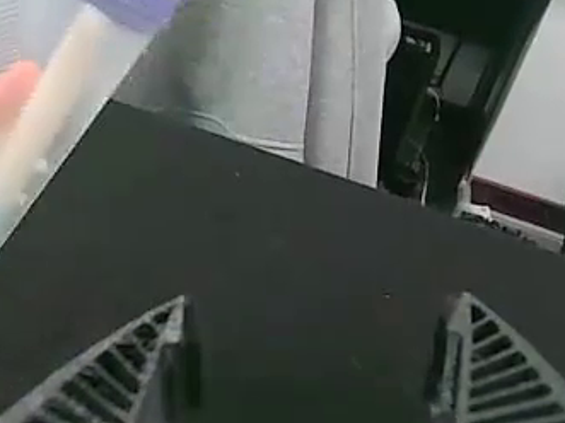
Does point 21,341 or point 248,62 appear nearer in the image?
point 21,341

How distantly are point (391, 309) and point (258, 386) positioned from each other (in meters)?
0.099

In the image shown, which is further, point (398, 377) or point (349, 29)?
point (349, 29)

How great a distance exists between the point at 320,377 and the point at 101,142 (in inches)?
8.36

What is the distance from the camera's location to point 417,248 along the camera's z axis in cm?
48.1

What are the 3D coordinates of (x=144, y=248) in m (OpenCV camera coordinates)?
(-0.076, 0.020, 0.425)

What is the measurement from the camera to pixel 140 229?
43.7 cm

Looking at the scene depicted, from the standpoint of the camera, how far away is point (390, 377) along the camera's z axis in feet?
1.300

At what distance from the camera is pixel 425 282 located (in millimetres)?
458

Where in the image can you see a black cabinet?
(471, 0)

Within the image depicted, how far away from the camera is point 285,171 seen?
1.684ft

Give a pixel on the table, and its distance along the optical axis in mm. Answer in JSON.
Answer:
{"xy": [284, 220], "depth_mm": 472}

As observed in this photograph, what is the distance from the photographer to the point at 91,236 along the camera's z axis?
422mm

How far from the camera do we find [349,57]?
615 mm

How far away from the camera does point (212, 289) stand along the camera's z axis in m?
0.413

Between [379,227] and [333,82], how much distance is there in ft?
0.578

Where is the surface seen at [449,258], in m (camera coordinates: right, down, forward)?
(0.103, 0.029, 0.481)

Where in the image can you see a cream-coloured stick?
(46, 118)

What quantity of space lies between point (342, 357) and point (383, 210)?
13.4cm
